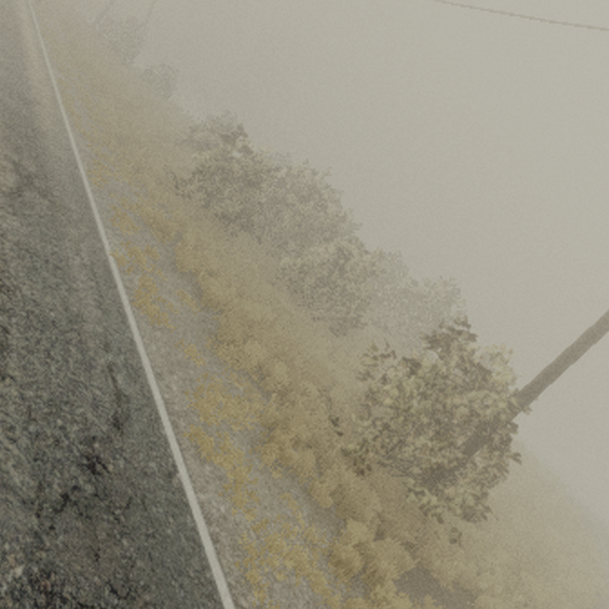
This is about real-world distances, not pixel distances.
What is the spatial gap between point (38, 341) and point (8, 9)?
854 inches

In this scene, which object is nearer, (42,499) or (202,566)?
(42,499)

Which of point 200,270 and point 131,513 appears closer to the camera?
point 131,513

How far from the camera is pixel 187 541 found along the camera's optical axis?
6.33 m

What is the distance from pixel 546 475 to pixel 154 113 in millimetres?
23586

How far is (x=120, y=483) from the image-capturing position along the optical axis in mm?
6145

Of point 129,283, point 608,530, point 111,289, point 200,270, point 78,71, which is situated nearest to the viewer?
point 111,289

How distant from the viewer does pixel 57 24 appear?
3016cm

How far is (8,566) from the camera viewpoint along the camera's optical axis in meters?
4.45

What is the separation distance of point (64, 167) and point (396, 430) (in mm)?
9047

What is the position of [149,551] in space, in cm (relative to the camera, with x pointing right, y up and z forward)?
(-153, -236, 575)

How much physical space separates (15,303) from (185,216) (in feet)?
32.4

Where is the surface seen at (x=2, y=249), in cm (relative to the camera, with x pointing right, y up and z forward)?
(-426, 80, 778)

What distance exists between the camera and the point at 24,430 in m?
5.60

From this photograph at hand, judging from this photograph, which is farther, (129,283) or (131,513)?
(129,283)

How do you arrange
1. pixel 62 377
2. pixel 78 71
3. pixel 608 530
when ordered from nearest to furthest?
pixel 62 377 → pixel 78 71 → pixel 608 530

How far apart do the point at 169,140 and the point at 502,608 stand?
65.8ft

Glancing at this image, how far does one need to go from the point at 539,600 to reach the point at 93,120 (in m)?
17.9

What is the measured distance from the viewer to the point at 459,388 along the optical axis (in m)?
11.4

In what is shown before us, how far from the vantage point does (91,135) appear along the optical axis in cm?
1704

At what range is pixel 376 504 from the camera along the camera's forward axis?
1098 centimetres

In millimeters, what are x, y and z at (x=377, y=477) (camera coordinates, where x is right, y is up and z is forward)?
(1350, -3263, 11715)
